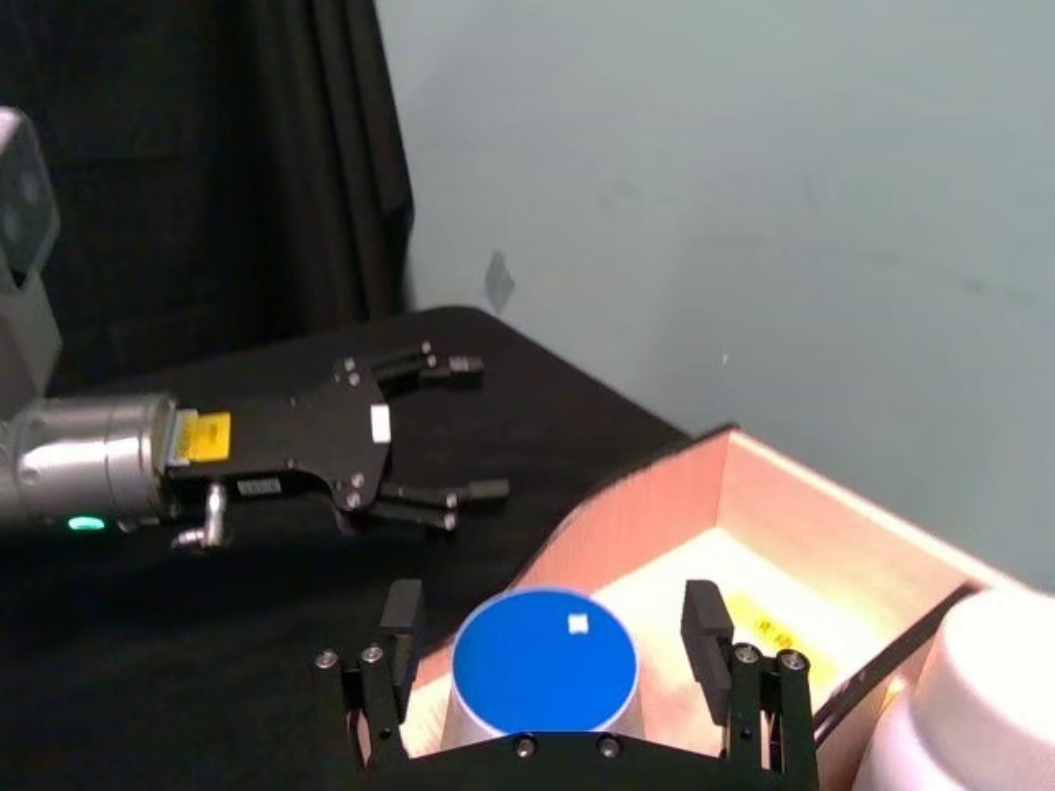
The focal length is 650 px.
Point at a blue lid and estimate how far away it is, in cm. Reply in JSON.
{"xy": [544, 664], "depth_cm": 18.3}
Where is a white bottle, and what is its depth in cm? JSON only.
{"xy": [973, 694], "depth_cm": 11.8}
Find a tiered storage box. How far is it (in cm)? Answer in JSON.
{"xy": [790, 496], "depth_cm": 26.9}
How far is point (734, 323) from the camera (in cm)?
47.2
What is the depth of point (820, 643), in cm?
25.3
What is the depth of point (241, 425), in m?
0.295
